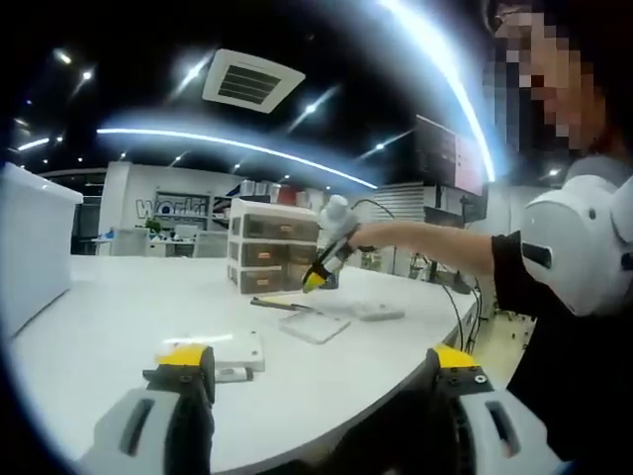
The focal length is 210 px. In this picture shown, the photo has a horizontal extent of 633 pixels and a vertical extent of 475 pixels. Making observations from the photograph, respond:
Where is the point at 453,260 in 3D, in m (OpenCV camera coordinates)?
(0.253, 0.018, 0.338)

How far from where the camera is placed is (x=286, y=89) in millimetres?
1712

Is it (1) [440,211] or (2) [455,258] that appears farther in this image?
(1) [440,211]

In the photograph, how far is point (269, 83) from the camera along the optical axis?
1590 mm

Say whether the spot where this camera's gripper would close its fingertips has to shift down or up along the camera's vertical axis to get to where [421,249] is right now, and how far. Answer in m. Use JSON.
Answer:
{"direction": "up", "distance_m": 0.053}

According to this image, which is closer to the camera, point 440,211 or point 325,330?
point 325,330

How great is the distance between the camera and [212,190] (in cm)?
471.9

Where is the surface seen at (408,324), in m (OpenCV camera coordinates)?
(0.187, 0.154, 0.394)

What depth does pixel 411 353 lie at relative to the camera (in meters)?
0.270

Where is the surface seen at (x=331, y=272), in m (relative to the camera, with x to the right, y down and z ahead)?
(0.023, 0.042, 0.415)

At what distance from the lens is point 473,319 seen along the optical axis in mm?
600

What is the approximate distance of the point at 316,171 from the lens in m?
5.051

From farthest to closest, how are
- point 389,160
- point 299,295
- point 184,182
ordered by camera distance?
point 184,182
point 389,160
point 299,295

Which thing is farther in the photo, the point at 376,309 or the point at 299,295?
the point at 299,295

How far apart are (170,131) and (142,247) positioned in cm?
231.0

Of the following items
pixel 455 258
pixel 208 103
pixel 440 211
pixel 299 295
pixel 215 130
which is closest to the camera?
pixel 455 258

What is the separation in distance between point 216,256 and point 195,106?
224.6 centimetres

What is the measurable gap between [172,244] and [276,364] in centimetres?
286.0

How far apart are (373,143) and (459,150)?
107.25 inches

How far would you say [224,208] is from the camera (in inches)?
189.73

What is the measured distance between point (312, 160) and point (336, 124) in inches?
59.25

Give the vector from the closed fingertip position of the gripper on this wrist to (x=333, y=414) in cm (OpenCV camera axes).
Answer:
(1.5, 10.3, 2.8)

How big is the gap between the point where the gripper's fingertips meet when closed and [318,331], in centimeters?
22.3

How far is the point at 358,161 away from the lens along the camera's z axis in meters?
4.099

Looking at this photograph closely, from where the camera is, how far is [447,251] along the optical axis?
340 millimetres

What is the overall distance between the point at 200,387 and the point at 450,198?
14.535 ft

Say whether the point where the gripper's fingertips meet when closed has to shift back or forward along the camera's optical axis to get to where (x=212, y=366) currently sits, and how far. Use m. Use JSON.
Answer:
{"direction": "back", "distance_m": 0.028}
